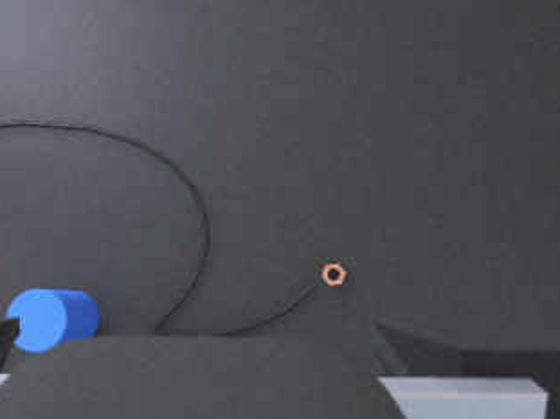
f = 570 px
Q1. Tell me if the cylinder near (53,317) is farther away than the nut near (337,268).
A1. nope

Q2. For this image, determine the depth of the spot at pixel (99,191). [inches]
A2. 18.6 inches

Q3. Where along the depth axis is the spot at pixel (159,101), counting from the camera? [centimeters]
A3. 48.8 centimeters

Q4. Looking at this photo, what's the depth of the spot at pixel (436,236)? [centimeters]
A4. 48.4 centimeters

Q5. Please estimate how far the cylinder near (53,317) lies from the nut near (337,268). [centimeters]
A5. 22.2 centimeters

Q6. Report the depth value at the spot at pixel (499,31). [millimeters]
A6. 516 millimeters

